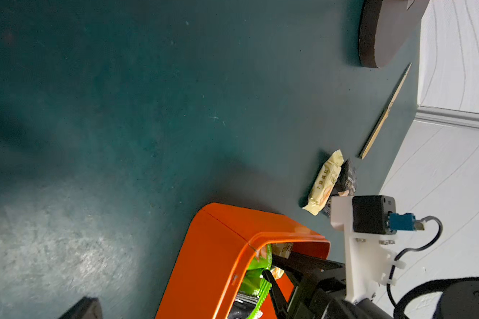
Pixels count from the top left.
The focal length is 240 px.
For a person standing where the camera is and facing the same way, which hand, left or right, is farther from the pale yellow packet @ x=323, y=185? left
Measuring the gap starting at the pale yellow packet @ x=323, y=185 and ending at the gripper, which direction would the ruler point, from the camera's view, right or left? left
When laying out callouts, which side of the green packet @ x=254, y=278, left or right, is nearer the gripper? left
